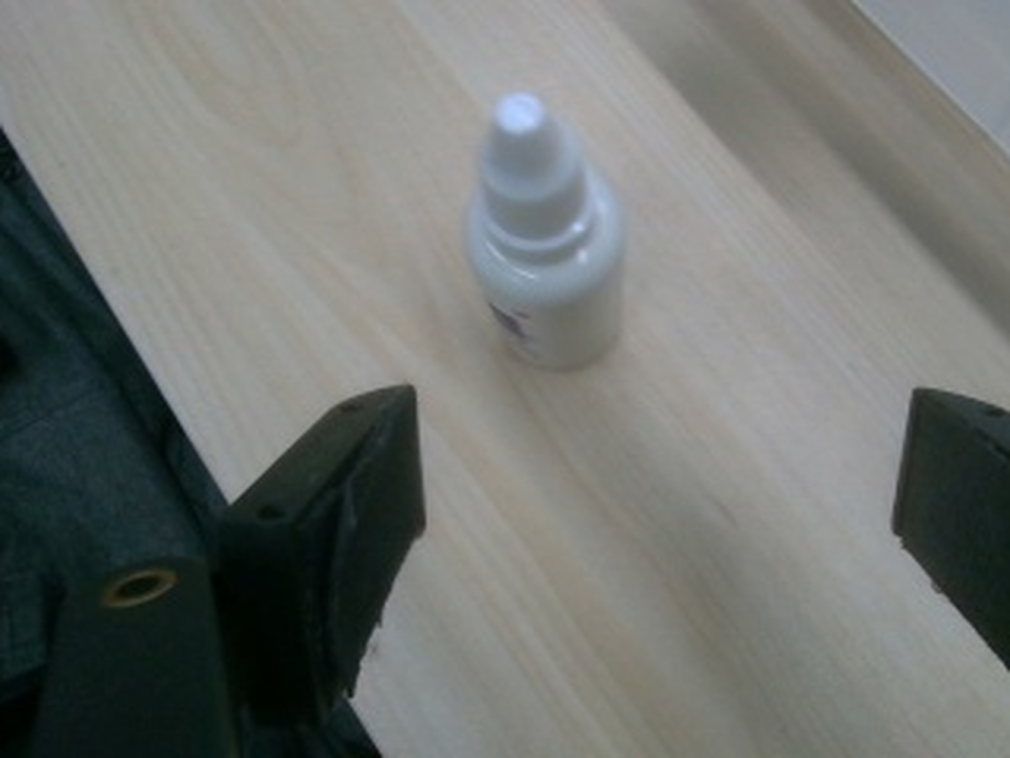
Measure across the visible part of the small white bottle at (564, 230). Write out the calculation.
Actual span ≈ 2.9 cm
Endpoints: (468, 230), (623, 230)
Span in pixels = 623 - 468 = 155 px
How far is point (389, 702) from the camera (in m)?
0.153
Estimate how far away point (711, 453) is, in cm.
16.4
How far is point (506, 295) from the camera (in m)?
0.127
